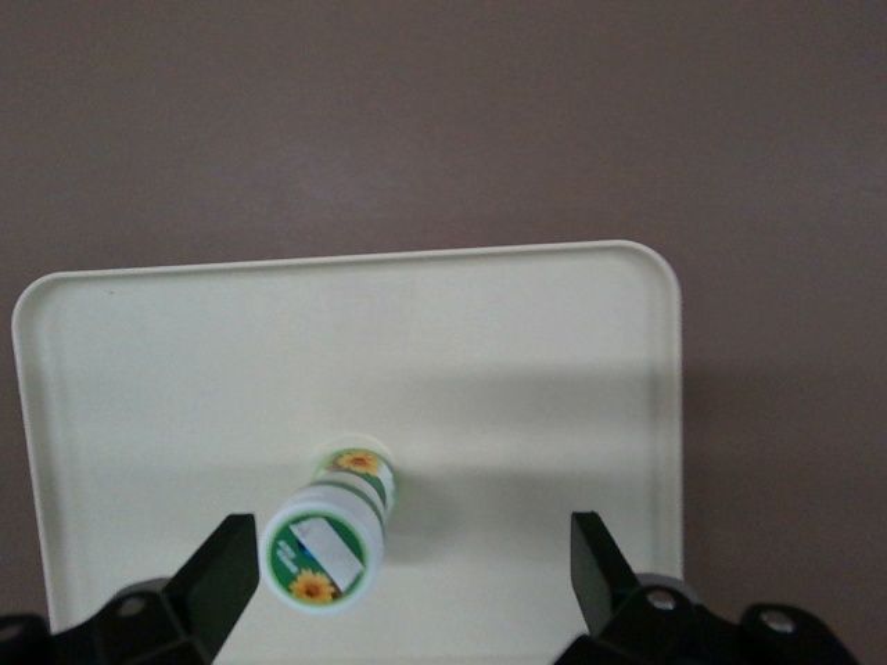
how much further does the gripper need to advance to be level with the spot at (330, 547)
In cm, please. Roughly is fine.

7

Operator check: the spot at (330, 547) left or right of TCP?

left

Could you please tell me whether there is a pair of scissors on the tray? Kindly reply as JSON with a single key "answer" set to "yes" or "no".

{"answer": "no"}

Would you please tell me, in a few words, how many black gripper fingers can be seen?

Two gripper fingers

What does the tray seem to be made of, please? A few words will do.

Probably plastic

